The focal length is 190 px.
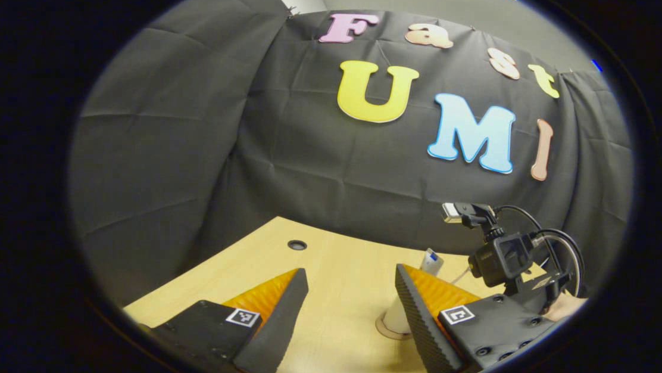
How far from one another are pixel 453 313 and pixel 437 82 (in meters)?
0.98

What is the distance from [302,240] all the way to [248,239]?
17.6 cm

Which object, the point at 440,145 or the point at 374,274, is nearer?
the point at 374,274

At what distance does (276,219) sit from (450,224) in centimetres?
71.8

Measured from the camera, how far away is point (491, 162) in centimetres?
58.6

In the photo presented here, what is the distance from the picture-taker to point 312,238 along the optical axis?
24.95 inches

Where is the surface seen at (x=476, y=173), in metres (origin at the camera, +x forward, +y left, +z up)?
(0.623, -0.601, 0.061)

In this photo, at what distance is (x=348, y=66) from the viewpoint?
0.77 metres

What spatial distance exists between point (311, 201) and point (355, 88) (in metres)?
0.63

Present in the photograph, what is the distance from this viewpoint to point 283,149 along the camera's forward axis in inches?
33.80

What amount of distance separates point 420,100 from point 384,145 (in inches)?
11.85

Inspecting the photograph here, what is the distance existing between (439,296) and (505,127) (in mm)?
915

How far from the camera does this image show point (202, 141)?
2.303 feet

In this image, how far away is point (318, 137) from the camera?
0.82 meters

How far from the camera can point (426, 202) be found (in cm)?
70.5

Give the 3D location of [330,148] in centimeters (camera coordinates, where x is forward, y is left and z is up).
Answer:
(81.0, 0.6, 18.5)

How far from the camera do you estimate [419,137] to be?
71.2cm

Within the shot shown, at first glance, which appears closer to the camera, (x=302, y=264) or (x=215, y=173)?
(x=302, y=264)

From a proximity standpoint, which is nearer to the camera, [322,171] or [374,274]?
[374,274]

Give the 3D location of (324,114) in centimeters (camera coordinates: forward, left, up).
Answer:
(81.0, 3.7, 37.2)

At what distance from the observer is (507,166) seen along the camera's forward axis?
0.55m
